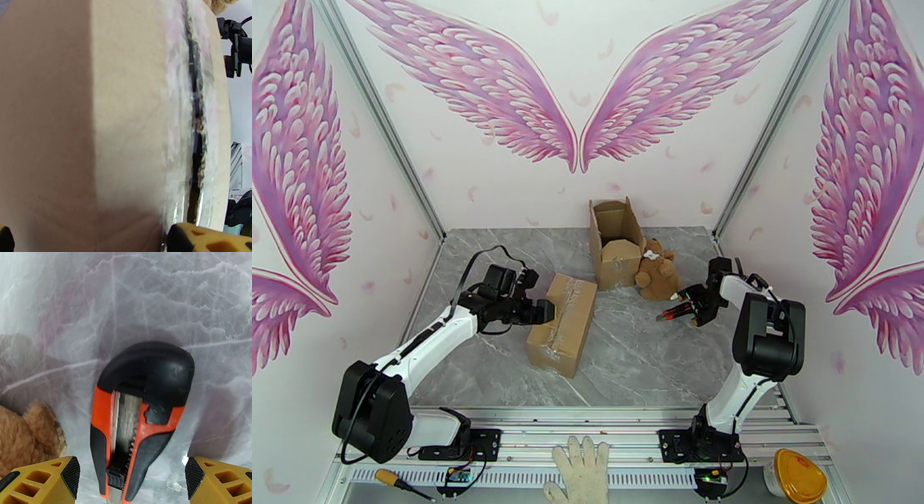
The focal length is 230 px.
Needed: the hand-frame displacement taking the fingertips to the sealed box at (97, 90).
The TCP reaches the sealed box at (97, 90) after a tool-frame translation of 0.1 cm to the left, 6.2 cm up and 0.6 cm forward.
